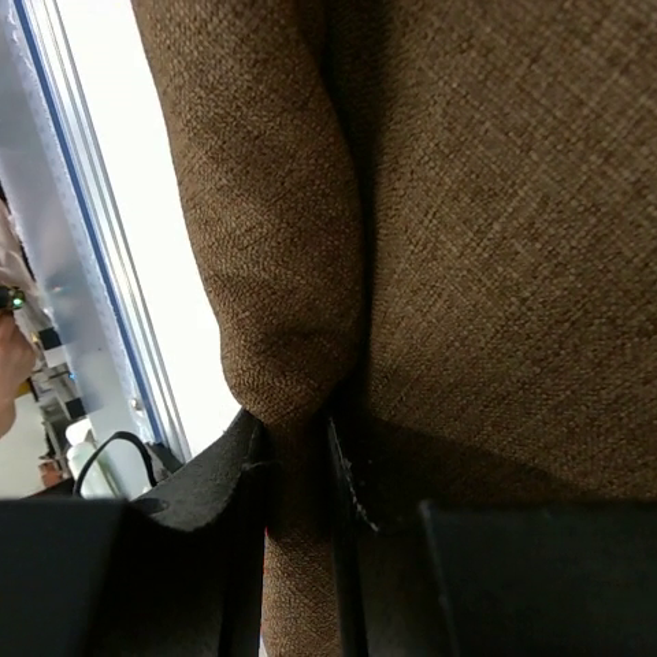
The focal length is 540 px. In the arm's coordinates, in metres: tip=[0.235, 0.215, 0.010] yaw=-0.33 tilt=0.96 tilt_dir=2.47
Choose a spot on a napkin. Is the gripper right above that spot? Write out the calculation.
Napkin: at (526, 205)
Where the gripper would land: (299, 403)
Offset right in the image ~ 0.052 m
Offset up in the image ~ 0.072 m
Image right, in the arm's axes = (cos(yaw), sin(yaw)) = (cos(-0.33), sin(-0.33)) = (0.946, -0.324)
Image up, in the arm's axes = (-sin(yaw), cos(yaw)) = (0.324, 0.946)
Move = offset right * image right + offset up * image up = 0.052 * (0.946, -0.324) + 0.072 * (0.324, 0.946) = (0.073, 0.051) m
Target = tip + move = (0.235, 0.215) + (0.073, 0.051) = (0.308, 0.266) m
Distance to move = sqrt(0.073**2 + 0.051**2) = 0.089 m
Lined up (within 0.02 m)? 0.089 >= 0.02, so no
